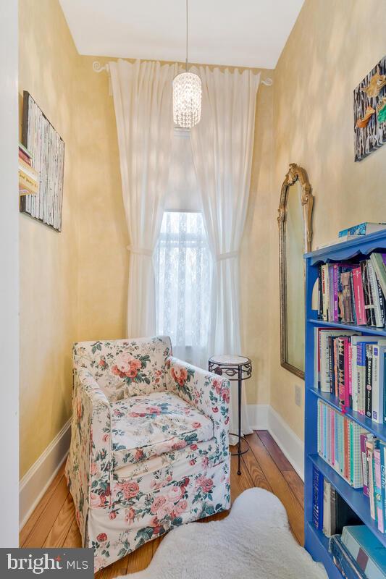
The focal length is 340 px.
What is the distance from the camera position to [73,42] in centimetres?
260

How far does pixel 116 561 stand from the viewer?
4.83ft

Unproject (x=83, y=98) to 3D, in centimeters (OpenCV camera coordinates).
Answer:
(-90, -157, 275)

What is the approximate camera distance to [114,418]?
1.82 meters

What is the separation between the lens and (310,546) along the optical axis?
147 centimetres

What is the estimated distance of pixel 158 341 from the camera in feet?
7.89

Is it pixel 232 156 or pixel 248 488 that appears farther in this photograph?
pixel 232 156

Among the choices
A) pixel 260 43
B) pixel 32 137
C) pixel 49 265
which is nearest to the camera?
pixel 32 137

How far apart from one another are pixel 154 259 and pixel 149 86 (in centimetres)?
138

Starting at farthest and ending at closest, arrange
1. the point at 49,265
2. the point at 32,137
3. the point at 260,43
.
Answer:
the point at 260,43
the point at 49,265
the point at 32,137

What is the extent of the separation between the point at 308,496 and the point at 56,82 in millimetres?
2787

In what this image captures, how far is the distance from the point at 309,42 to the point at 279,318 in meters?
1.87

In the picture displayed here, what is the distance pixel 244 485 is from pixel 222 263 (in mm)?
1587

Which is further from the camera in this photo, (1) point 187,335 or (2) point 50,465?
(1) point 187,335

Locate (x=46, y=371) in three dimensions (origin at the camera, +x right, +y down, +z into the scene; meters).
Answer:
(-0.90, 0.50, 2.06)

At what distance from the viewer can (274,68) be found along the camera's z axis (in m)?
2.87

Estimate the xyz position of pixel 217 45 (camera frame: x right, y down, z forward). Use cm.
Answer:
(19, -190, 261)

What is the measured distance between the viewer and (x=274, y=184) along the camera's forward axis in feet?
9.39

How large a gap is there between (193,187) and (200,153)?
276 mm

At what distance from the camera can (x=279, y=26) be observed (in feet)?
7.97

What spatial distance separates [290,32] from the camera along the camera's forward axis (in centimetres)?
247

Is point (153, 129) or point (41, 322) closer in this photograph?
point (41, 322)

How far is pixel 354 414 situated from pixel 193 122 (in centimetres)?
193
